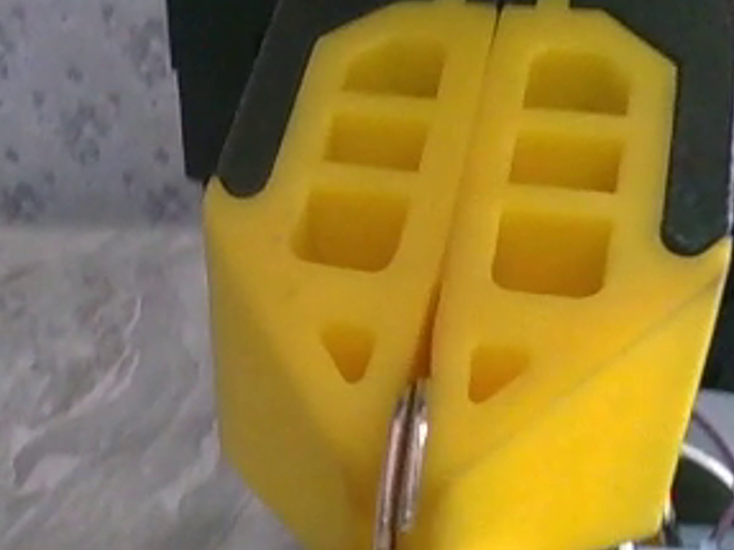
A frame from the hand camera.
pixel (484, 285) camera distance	92 mm
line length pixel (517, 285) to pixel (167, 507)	425 mm
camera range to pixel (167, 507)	491 mm
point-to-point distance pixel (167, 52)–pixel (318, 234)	639 mm
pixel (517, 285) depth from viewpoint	98 mm
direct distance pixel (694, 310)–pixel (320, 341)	33 mm
